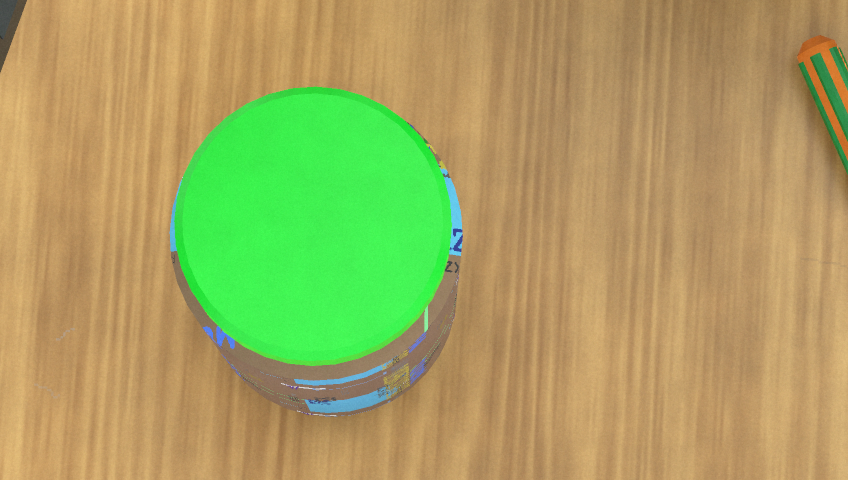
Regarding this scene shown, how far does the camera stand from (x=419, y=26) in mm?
739

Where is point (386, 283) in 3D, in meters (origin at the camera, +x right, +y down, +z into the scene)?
(-0.008, 0.010, 0.596)

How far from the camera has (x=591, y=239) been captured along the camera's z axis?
730 mm

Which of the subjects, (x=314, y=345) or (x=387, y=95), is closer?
(x=314, y=345)

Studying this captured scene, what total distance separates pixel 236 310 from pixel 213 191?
0.03m

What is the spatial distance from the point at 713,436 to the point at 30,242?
0.19m

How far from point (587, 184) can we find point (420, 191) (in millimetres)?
141

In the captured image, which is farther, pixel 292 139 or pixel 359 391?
pixel 359 391

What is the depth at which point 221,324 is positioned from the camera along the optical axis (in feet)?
1.96

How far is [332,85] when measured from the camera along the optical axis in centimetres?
73.6

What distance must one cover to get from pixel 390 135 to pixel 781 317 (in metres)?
0.17

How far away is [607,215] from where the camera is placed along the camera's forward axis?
73.1cm

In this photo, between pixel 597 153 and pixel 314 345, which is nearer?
pixel 314 345

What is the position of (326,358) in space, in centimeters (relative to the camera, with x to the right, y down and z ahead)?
(-2.2, 2.7, 59.5)

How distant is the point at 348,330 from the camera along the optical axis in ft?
1.95

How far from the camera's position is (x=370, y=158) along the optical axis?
1.968 ft

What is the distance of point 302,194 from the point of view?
23.57 inches
